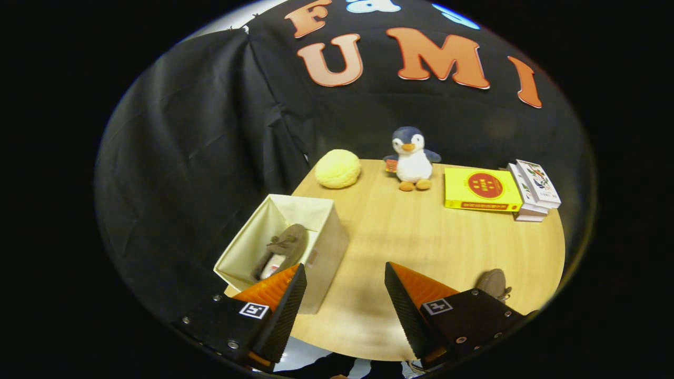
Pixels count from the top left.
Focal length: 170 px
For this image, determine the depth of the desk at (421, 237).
40.8 centimeters
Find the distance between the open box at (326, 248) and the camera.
33.2 centimeters
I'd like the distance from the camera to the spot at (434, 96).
48.0 centimeters
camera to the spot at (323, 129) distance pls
92.0 centimeters
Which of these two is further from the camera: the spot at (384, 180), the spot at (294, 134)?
the spot at (294, 134)
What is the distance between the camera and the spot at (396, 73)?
47.5 centimeters
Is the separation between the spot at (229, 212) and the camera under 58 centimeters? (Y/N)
N
